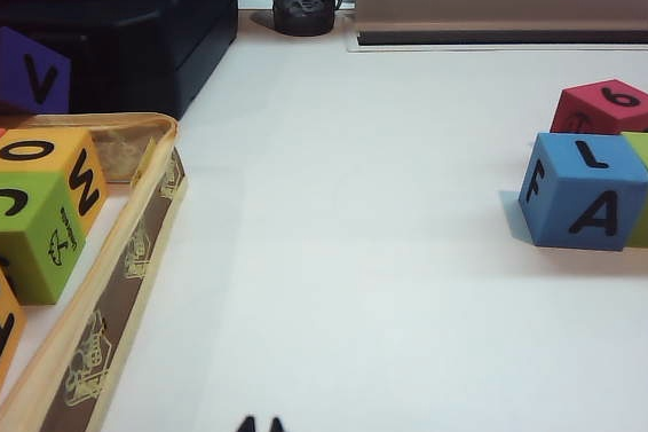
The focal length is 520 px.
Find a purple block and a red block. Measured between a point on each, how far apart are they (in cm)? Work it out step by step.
Purple block: pixel (6, 72), depth: about 33.1 cm
Red block: pixel (611, 107), depth: about 34.8 cm
Offset in the image plane: about 39.4 cm
Depth offset = 34.8 - 33.1 = 1.7 cm
Straight-line distance = sqrt(offset in the image plane^2 + depth offset^2) = sqrt(39.4^2 + 1.7^2) = 39.4 cm
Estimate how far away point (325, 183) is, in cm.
37.0
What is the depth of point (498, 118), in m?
0.445
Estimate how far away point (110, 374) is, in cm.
23.9
